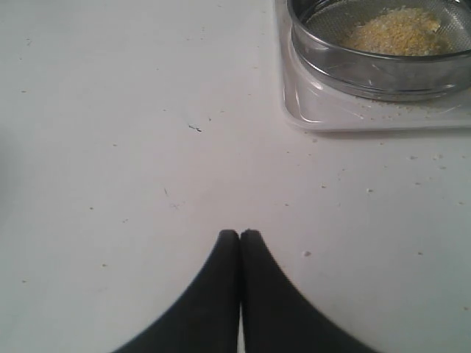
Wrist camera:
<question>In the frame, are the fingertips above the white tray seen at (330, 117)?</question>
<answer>no</answer>
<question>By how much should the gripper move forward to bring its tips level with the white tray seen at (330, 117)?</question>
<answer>20.6 cm</answer>
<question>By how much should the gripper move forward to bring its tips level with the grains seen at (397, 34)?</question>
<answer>26.1 cm</answer>
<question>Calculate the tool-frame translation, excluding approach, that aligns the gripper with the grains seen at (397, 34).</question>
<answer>right: 15.1 cm and up: 6.2 cm</answer>
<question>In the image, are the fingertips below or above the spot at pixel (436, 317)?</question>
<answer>above</answer>
